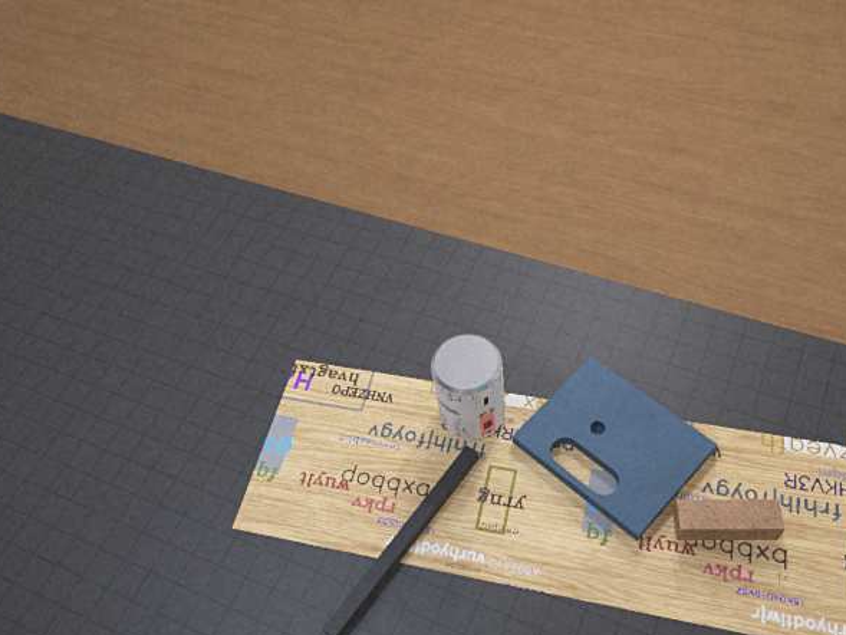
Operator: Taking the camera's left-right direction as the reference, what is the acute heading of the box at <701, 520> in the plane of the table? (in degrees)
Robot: 2°
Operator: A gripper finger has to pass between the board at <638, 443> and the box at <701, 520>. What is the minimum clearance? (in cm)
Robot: 0.7 centimeters
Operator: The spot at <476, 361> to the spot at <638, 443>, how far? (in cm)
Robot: 20.0 centimeters
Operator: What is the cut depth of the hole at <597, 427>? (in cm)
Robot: 1.1 centimeters
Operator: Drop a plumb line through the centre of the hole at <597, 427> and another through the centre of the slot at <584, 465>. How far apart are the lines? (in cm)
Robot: 4.8 centimeters
